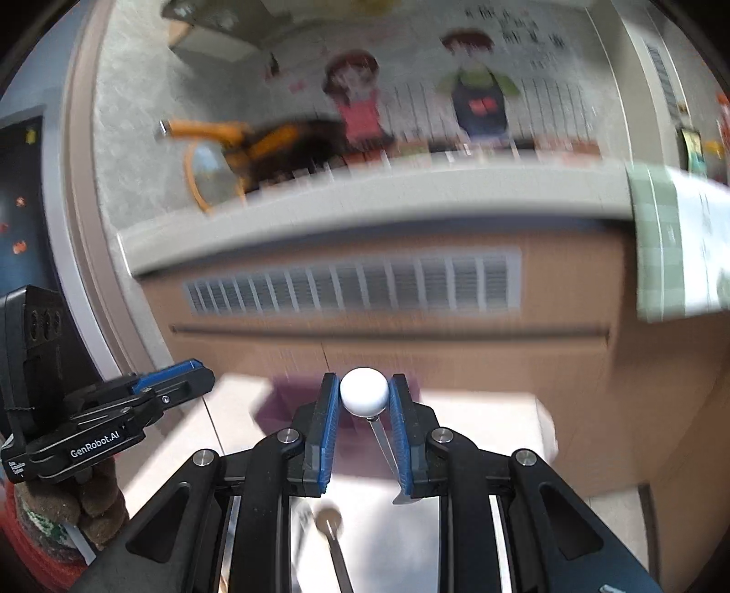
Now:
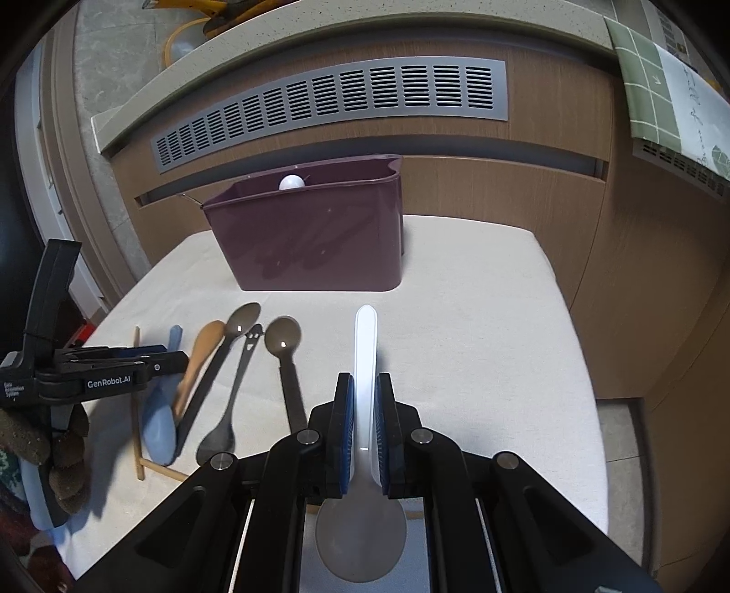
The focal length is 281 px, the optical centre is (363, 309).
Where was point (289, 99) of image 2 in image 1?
[316, 284]
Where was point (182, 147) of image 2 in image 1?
[214, 300]
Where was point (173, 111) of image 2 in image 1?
[202, 264]
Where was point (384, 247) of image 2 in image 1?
hidden
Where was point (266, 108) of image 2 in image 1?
[294, 289]
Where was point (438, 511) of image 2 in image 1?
on the gripper
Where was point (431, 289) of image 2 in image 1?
hidden
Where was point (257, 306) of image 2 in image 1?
hidden
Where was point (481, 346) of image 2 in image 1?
hidden
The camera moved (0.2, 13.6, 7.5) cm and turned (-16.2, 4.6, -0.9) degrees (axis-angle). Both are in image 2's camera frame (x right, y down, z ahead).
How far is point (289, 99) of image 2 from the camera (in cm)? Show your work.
Same point in image 1: (316, 284)
Lens distortion: too large to triangulate
Depth by eye ≈ 28.8 cm
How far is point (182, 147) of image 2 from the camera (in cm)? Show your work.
Same point in image 1: (214, 300)
Lens distortion: too large to triangulate
Depth by eye ≈ 35.7 cm
